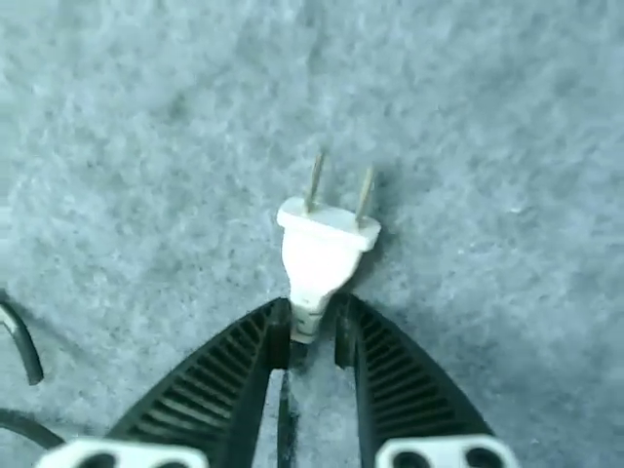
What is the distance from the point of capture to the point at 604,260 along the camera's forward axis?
10.3cm

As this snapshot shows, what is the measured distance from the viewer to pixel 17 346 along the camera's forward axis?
15.5 centimetres

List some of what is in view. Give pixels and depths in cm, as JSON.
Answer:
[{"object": "grey carpet", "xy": [487, 117], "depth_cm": 9.7}, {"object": "white two-prong plug", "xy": [322, 249], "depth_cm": 10.3}]

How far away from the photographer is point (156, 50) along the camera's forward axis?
0.11 m

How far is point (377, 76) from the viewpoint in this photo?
99 mm

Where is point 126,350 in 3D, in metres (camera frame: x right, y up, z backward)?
(-0.064, -0.038, -0.144)

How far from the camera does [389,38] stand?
0.10 metres

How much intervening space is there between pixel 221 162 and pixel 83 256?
5.7 centimetres

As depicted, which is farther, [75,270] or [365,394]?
[75,270]

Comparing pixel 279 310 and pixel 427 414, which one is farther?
pixel 279 310

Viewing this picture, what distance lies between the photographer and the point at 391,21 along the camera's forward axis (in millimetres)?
95

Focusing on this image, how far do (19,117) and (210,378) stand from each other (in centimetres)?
9.3

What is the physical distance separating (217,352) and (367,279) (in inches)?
1.65

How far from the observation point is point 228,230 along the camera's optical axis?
0.12 meters

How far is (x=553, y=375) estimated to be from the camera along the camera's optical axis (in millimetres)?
115

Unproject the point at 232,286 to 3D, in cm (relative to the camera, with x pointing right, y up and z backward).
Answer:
(-2.6, -1.5, -12.6)

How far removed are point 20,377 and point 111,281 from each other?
0.06 m
